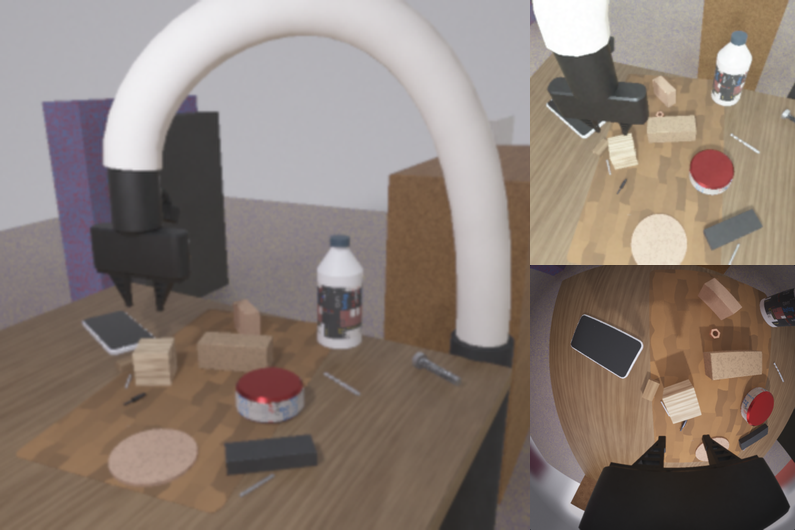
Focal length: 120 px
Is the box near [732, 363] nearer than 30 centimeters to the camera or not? yes
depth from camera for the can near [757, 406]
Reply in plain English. The can near [757, 406] is at a depth of 17.8 centimeters.
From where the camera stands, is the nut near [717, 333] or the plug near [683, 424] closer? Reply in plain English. Between the nut near [717, 333] and the plug near [683, 424], the one closer to the camera is the nut.
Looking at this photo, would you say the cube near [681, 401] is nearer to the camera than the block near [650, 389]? yes
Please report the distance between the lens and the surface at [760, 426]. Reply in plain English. The z-distance from the camera to the surface at [760, 426] is 23.8 centimeters.
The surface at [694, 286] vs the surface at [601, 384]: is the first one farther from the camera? no
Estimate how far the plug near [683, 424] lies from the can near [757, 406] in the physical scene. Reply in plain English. The actual distance between the can near [757, 406] and the plug near [683, 424] is close to 16.2 centimeters.
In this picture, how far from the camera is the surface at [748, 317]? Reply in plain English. From the look of it, the surface at [748, 317] is 14.3 centimeters from the camera.
